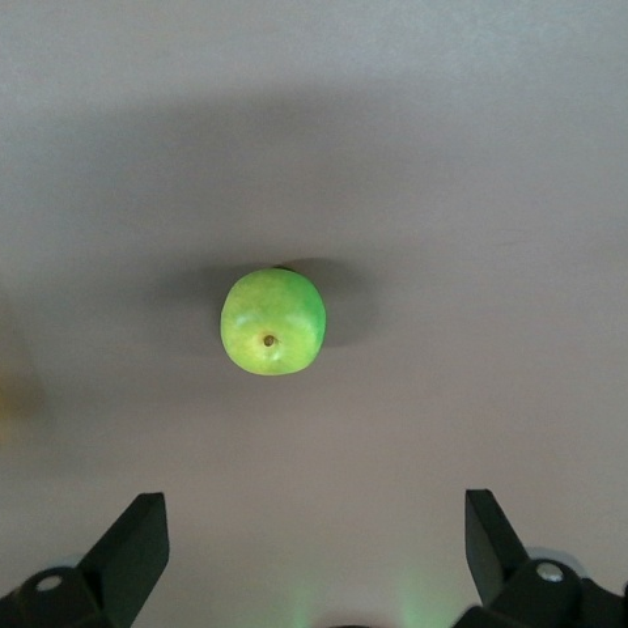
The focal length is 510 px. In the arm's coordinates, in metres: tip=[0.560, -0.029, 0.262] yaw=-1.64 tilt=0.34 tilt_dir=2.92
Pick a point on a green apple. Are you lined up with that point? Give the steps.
Green apple: pixel (272, 313)
Going straight down, the gripper lands at: (349, 245)
Error right in the picture ≈ -0.053 m
Error up in the picture ≈ -0.031 m
Picture right, in the arm's axes = (cos(yaw), sin(yaw)) = (cos(-1.64), sin(-1.64)) = (-0.069, -0.998)
Picture up, in the arm's axes = (-sin(yaw), cos(yaw)) = (0.998, -0.069)
Move = error right · picture right + error up · picture up = -0.053 · (-0.069, -0.998) + (-0.031) · (0.998, -0.069) = (-0.027, 0.055) m
Target = tip + move = (0.560, -0.029) + (-0.027, 0.055) = (0.533, 0.026) m
Distance to move = √((-0.027)² + 0.055²) = 0.061 m
Lined up (within 0.02 m)? 0.061 ≥ 0.02, so no
